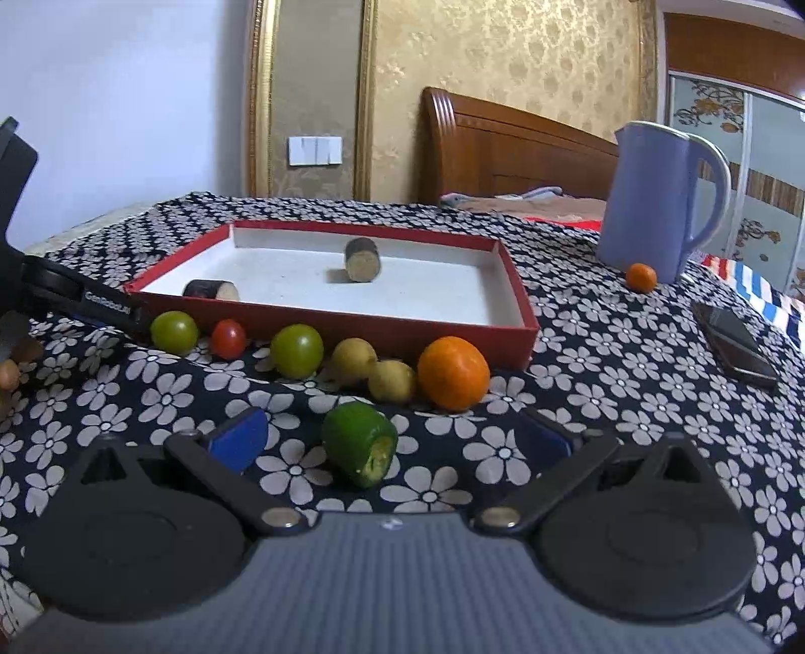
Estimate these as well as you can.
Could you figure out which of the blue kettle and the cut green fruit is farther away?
Of the pair the blue kettle and the cut green fruit, the one farther out is the blue kettle.
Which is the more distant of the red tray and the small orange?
Comparing the red tray with the small orange, the object at greater depth is the small orange.
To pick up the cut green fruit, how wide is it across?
Width-wise, the cut green fruit comes in at 35mm.
